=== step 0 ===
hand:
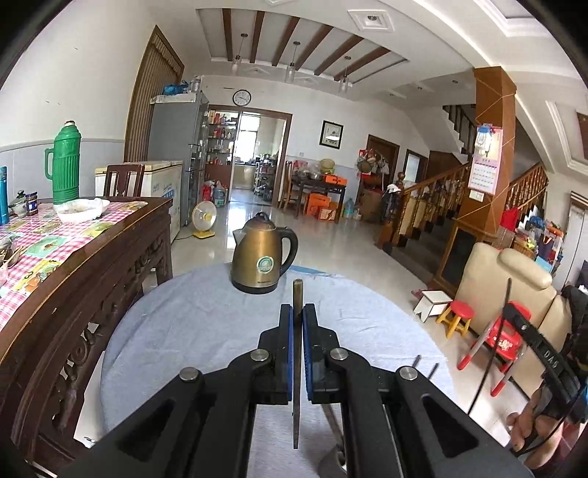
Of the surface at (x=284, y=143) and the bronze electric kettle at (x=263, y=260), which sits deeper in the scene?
The surface at (x=284, y=143)
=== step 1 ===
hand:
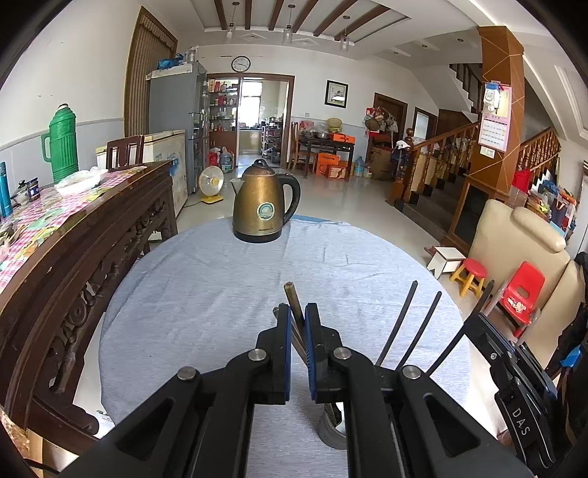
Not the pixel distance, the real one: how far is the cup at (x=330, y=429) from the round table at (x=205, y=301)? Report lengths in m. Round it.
Approx. 0.3 m
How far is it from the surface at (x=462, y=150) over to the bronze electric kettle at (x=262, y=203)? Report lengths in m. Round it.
Approx. 3.8 m
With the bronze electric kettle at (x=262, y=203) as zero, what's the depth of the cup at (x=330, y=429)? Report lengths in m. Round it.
Approx. -0.4 m
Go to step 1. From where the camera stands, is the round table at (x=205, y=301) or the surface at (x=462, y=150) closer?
The round table at (x=205, y=301)
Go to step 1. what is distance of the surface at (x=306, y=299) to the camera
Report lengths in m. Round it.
Approx. 0.5 m
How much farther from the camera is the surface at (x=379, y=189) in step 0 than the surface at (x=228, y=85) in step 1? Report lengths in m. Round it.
1.5 m
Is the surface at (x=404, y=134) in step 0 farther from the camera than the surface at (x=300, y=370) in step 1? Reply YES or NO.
YES
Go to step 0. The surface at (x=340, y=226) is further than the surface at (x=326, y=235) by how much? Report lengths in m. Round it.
Approx. 0.7 m
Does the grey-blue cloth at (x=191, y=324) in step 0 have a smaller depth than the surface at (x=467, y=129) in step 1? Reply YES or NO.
YES
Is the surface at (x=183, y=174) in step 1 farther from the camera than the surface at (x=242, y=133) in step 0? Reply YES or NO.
NO
